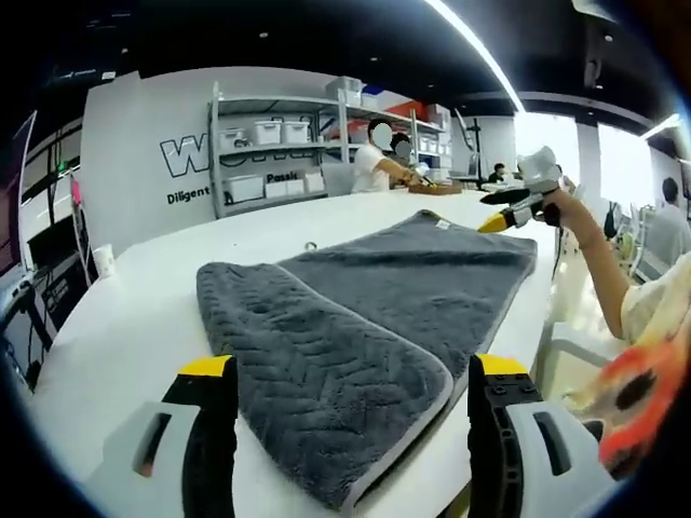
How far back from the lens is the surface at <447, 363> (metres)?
0.156 m
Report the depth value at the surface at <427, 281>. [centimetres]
28.6 cm
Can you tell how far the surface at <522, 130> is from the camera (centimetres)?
373.1 cm
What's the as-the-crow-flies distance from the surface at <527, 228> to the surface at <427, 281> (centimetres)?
51.9 cm
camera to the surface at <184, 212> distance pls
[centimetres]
204.9 cm
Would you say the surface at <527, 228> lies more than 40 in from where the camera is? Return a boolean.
False
